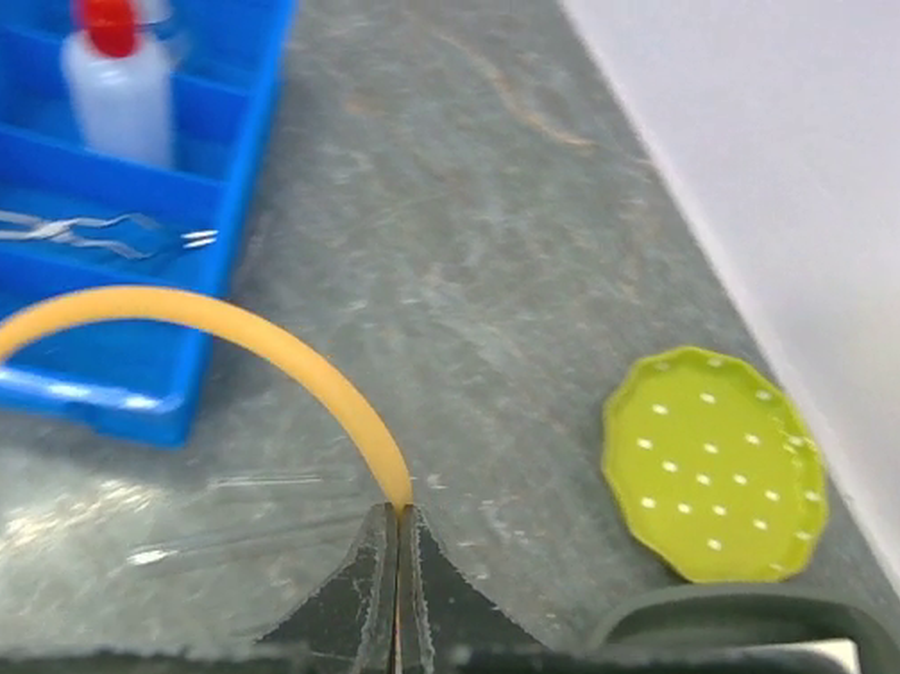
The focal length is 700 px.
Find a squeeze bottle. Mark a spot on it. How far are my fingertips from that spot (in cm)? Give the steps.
Where the fingertips would meet: pixel (400, 528), depth ≈ 14.9 cm
Squeeze bottle: pixel (117, 70), depth ≈ 41.1 cm
Ahead = object depth − fingertip depth = 41.1 − 14.9 = 26.2 cm
Right of the fingertips ≈ -17.2 cm
Down from the fingertips ≈ -23.5 cm
Straight-line distance = √(ahead² + right² + down²) = √(26.2² + (-17.2)² + (-23.5)²) = 39.2 cm
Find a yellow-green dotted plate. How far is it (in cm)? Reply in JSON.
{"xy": [713, 469], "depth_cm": 54.9}
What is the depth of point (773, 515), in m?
0.547
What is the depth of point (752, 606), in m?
0.474
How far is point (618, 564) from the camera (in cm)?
51.1
